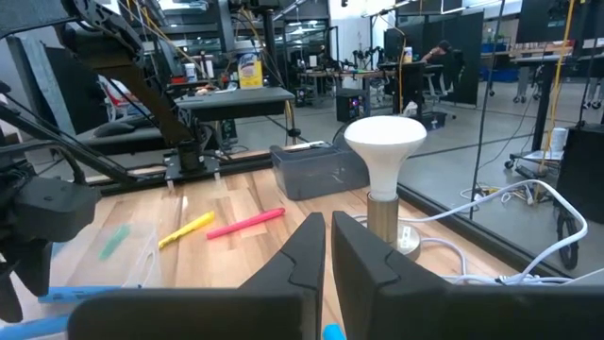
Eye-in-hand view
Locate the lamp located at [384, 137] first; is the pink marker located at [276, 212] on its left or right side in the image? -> left
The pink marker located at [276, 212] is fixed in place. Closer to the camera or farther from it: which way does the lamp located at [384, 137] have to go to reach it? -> farther
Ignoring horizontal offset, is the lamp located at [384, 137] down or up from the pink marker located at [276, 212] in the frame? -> up
